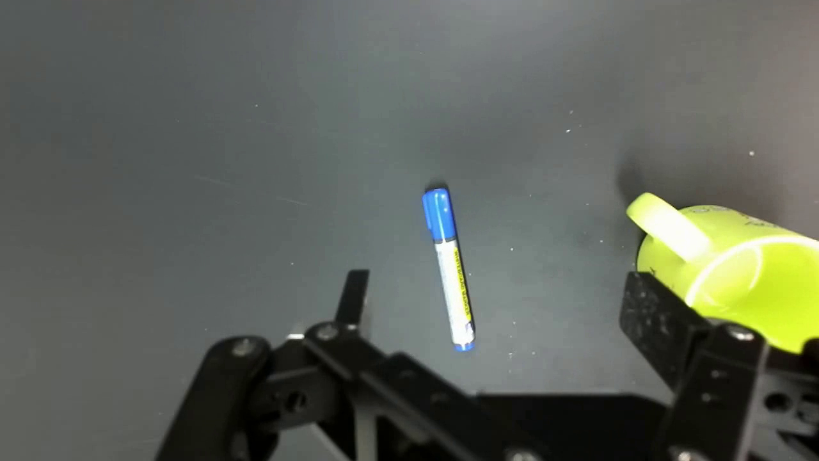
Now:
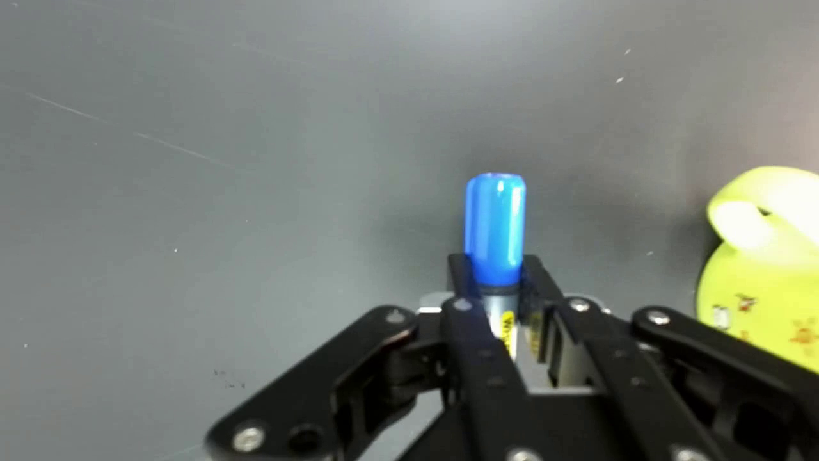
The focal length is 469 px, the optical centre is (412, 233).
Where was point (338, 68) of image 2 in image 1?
[383, 140]
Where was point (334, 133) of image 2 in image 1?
[385, 181]
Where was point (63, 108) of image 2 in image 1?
[213, 181]
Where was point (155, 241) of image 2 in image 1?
[279, 259]
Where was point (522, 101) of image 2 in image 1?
[506, 150]
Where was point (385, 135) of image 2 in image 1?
[418, 180]
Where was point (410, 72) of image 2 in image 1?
[430, 138]
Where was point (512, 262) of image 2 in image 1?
moved
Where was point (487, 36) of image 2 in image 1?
[478, 110]
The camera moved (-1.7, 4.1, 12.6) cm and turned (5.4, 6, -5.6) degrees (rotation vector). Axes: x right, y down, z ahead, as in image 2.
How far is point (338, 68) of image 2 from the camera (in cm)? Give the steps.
Match in image 1: (383, 140)
Lens distortion: small
With the camera's turn undone = (383, 140) rotated by (-5.4, -6, 5.6) degrees = (341, 180)
Shift in y = 180 - 68 = 112 px
Pixels from centre = 180 - 233 = -53 px
Depth = (focal length · move down - pixels from centre · move ahead) / shift = (469 · 4.1 - (-53) · 12.6) / 112 = (1922.9 - (-667.8)) / 112 = 2590.7 / 112 = 23.1 cm
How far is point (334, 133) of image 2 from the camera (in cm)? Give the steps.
Match in image 1: (385, 181)
Lens distortion: small
With the camera's turn undone = (385, 181) rotated by (-5.4, -6, 5.6) degrees = (339, 220)
Shift in y = 220 - 133 = 87 px
Pixels from centre = 220 - 233 = -13 px
Depth = (focal length · move down - pixels from centre · move ahead) / shift = (469 · 4.1 - (-13) · 12.6) / 87 = (1922.9 - (-163.8)) / 87 = 2086.7 / 87 = 24.0 cm
